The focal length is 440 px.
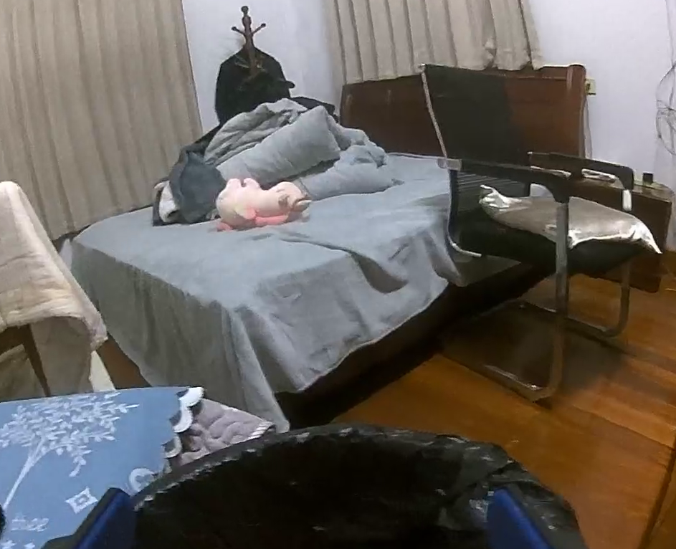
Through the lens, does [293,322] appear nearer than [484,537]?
No

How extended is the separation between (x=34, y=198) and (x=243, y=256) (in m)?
2.003

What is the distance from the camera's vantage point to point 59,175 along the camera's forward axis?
2.260m

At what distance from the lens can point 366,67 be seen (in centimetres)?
289.1

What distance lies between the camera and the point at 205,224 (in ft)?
5.096

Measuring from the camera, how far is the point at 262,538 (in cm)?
31.6

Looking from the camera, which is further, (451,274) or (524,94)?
(524,94)

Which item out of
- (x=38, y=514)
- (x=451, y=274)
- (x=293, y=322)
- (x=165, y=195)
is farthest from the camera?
(x=165, y=195)

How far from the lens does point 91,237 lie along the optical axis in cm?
187.4

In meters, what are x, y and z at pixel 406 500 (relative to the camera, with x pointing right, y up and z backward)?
(0.054, -0.167, -0.297)

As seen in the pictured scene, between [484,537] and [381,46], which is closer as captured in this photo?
[484,537]

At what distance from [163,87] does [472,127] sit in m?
2.238

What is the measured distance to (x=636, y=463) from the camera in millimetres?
833

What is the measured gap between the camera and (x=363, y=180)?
5.482ft

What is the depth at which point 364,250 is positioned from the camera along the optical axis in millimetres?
1101

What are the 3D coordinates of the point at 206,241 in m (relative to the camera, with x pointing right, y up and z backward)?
(-0.375, 0.104, -1.232)

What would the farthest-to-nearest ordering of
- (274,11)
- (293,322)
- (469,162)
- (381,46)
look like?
(274,11) > (381,46) > (469,162) > (293,322)

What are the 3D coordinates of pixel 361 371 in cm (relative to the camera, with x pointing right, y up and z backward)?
(6.4, -25.6, -114.9)

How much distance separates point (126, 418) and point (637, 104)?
2480mm

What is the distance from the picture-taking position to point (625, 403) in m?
1.048

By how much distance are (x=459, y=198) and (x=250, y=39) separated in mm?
2439

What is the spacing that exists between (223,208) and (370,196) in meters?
0.516

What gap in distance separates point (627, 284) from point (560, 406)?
0.538m
